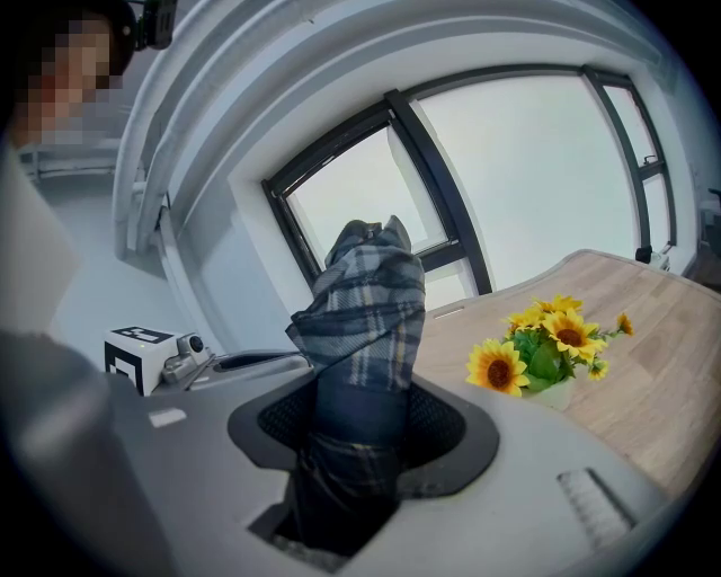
[request] At what distance from the camera does the spot at x=345, y=317 appear? Measure in centimeters. No need to be exact. Don't use digits.
[reply] eight centimetres
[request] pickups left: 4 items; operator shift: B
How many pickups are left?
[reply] 4 items
[request] Given 19 centimetres, is the umbrella at pixel x=366, y=328 nearer the camera than that? Write 1 for yes and 0 for no.
[reply] 1
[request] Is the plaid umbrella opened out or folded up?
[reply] Folded up
[request] Tell me the distance between the camera and the spot at x=495, y=178. Measure in centimeters. No need to be exact. Don't use digits.
[reply] sixty-four centimetres
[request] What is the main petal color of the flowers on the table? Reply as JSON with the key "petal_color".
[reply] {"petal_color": "yellow"}
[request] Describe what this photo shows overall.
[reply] A plaid umbrella stands upright in a black-rimmed opening in a grey surface, seen through a wide fisheye lens. Beside it is a wooden tabletop with a small pot of sunflowers, and behind are large dark-framed windows. A person with a blurred face is partly visible at the left.
